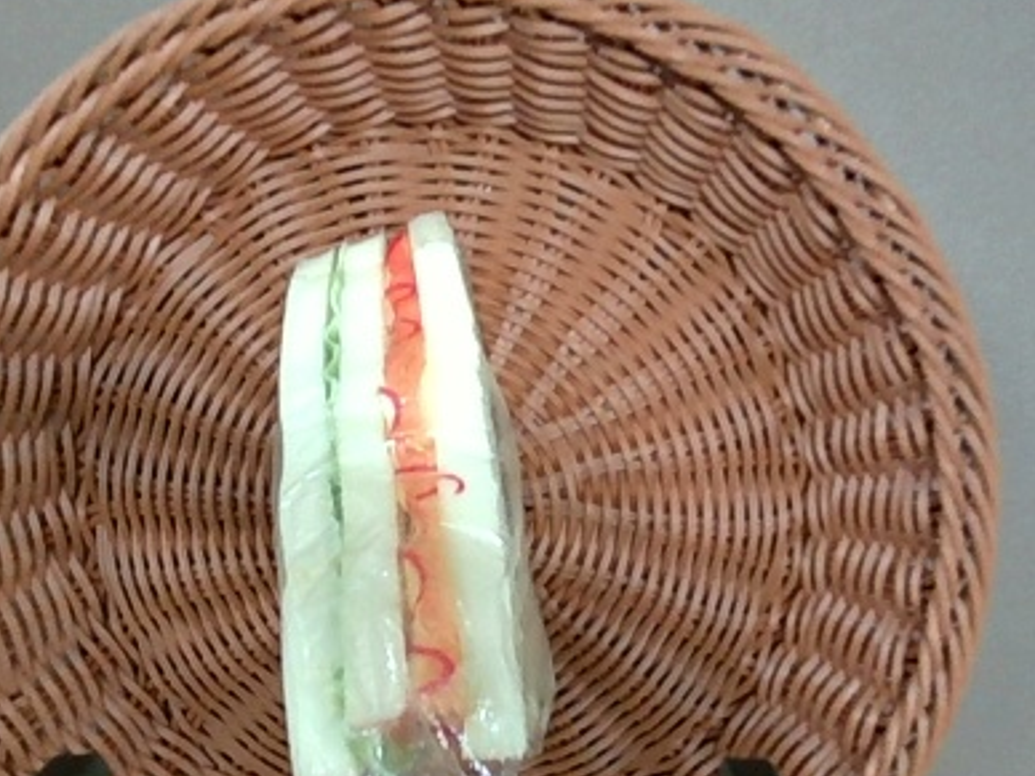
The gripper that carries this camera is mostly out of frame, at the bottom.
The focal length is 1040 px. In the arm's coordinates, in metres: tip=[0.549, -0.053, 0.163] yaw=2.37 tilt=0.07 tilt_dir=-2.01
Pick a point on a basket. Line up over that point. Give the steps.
Basket: pixel (761, 460)
Spot straight below the gripper: (439, 690)
Error right in the picture ~ 0.087 m
Error up in the picture ~ 0.032 m
Picture right, in the arm's axes = (cos(yaw), sin(yaw)) = (cos(2.37), sin(2.37)) = (-0.717, 0.697)
Picture up, in the arm's axes = (-sin(yaw), cos(yaw)) = (-0.697, -0.717)
Move = error right * picture right + error up * picture up = 0.087 * (-0.717, 0.697) + 0.032 * (-0.697, -0.717) = (-0.085, 0.038) m
Target = tip + move = (0.549, -0.053) + (-0.085, 0.038) = (0.464, -0.015) m
Distance to move = sqrt((-0.085)**2 + 0.038**2) = 0.093 m
Lined up to begin with (within 0.02 m)? 0.093 >= 0.02, so no
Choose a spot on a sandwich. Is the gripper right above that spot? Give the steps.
Sandwich: pixel (396, 537)
Spot straight below the gripper: (439, 690)
Error right in the picture ~ -0.010 m
Error up in the picture ~ 0.026 m
Picture right, in the arm's axes = (cos(yaw), sin(yaw)) = (cos(2.37), sin(2.37)) = (-0.717, 0.697)
Picture up, in the arm's axes = (-sin(yaw), cos(yaw)) = (-0.697, -0.717)
Move = error right * picture right + error up * picture up = -0.010 * (-0.717, 0.697) + 0.026 * (-0.697, -0.717) = (-0.011, -0.026) m
Target = tip + move = (0.549, -0.053) + (-0.011, -0.026) = (0.538, -0.079) m
Distance to move = sqrt((-0.011)**2 + (-0.026)**2) = 0.028 m
Lined up (within 0.02 m)? 0.028 >= 0.02, so no
